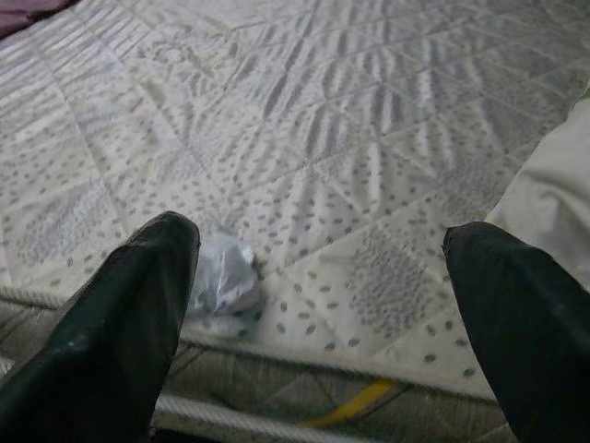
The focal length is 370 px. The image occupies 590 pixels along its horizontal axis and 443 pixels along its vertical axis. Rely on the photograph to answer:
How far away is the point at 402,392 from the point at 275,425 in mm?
104

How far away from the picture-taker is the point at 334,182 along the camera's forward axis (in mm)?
396

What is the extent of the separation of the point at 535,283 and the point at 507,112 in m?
0.510

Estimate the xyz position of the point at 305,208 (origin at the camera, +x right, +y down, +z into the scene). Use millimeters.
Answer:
(11, -11, 371)

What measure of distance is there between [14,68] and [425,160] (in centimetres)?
64.6

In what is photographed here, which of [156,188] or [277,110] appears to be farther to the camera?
[277,110]

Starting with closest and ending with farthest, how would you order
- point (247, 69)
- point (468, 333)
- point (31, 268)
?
point (468, 333)
point (31, 268)
point (247, 69)

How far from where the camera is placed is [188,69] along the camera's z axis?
1.905ft

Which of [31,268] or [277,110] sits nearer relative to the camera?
[31,268]

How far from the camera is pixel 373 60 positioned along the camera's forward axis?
59.2 cm

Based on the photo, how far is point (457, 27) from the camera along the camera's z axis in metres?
0.687

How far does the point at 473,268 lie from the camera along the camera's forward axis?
0.289 feet

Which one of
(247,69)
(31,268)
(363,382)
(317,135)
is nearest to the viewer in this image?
(363,382)

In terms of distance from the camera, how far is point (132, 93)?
0.536 metres

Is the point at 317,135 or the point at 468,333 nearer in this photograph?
the point at 468,333

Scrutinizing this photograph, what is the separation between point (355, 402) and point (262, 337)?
0.082 m

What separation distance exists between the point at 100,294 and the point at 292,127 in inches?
16.71

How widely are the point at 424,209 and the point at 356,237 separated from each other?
0.079 metres

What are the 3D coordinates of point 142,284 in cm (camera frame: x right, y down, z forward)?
(-2.7, 1.2, 6.6)

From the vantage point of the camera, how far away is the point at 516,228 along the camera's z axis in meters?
0.307

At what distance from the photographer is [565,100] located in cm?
51.4

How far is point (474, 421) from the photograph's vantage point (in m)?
0.252

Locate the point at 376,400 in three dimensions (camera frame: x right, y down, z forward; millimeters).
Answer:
(58, 128, 266)
